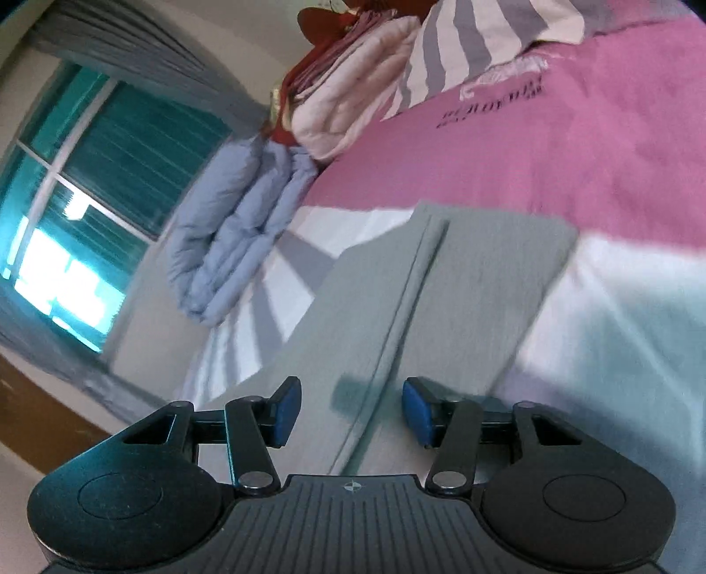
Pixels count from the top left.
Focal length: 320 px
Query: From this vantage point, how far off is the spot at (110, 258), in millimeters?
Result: 1477 millimeters
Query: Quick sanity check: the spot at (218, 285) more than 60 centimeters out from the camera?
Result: Yep
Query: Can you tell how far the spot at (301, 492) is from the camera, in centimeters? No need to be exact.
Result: 5 centimeters
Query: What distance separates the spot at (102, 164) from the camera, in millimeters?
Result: 1348 millimeters
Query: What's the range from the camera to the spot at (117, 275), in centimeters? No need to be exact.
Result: 151 centimeters
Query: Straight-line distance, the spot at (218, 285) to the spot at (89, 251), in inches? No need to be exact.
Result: 51 inches
